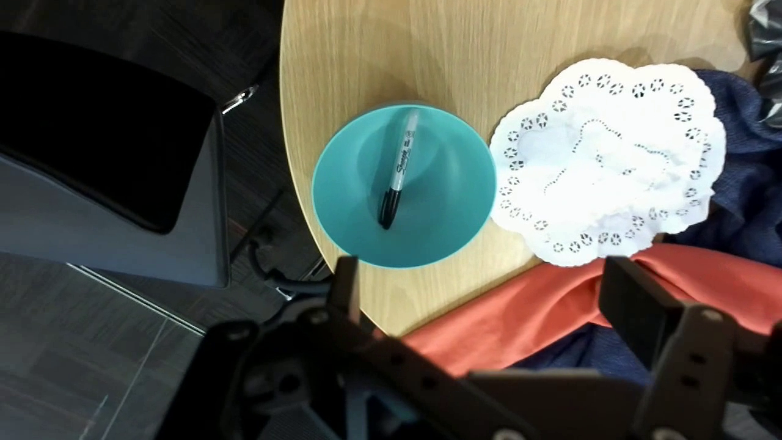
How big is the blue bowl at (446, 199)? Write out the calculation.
Actual span ≈ 17.1 cm
Opposite edges: (313, 186), (495, 186)
Span in the image = 495 - 313 = 182 px
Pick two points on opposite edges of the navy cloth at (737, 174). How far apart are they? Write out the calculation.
Actual span ≈ 18.2 cm
Opposite edges: (724, 251), (753, 87)
Span in the image = sqrt((753 - 724)^2 + (251 - 87)^2) = 167 px
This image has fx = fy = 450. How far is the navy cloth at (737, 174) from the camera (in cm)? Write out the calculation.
Distance from the camera = focal length * actual span / span in the image = 450 * 18.2 / 167 = 49.0 cm
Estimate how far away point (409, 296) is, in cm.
56.5
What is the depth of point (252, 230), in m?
1.210
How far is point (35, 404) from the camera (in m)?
1.684
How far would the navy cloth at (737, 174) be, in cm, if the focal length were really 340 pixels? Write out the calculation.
Distance from the camera = focal length * actual span / span in the image = 340 * 18.2 / 167 = 37.1 cm
